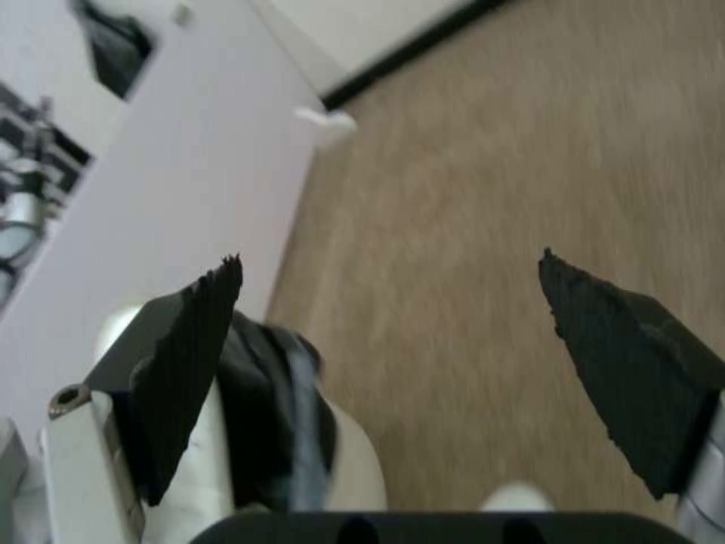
How distant is the point at (250, 238) from the point at (13, 162) in m? 0.567 metres
Which one is more distant from the lens: the point at (570, 279) or the point at (13, 162)? the point at (13, 162)
Along the viewing direction, how far away is the point at (332, 36) in m? 0.935 metres
Please compute the straight-line distance between the point at (570, 279) and the point at (698, 505). Report lengths in m. 0.047 metres
